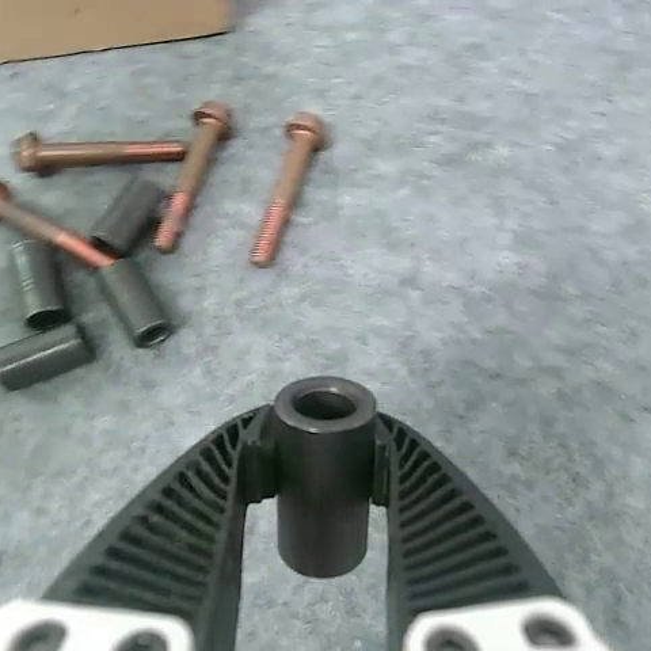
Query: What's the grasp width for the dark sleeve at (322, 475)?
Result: 1.9 cm.
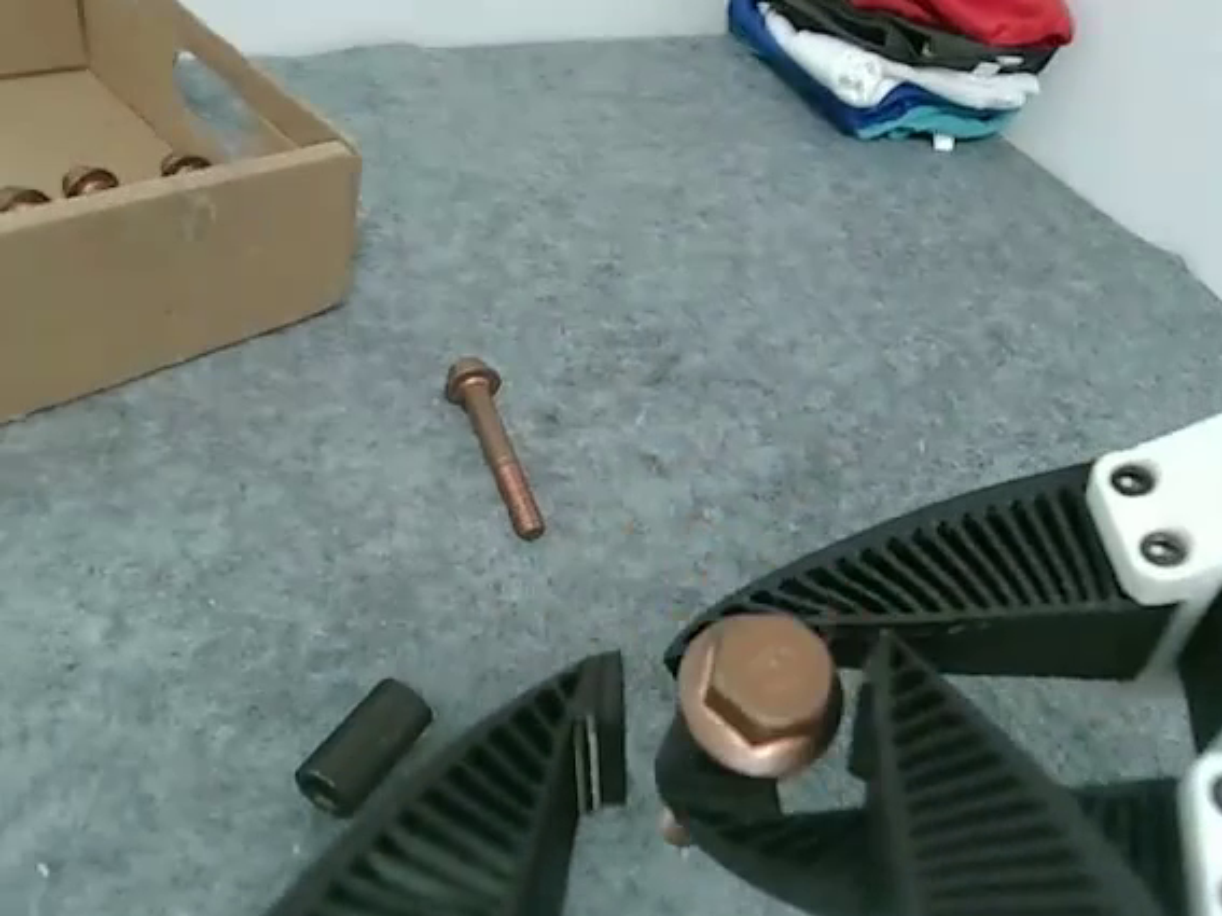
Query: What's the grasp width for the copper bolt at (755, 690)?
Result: 2.1 cm.
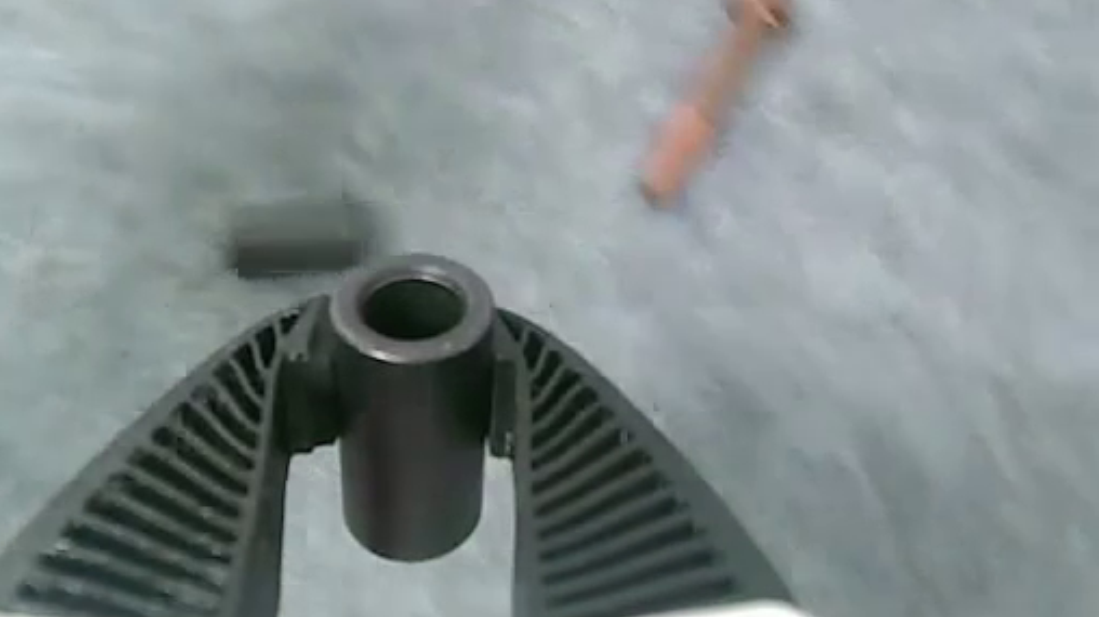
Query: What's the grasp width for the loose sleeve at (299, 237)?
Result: 1.9 cm.
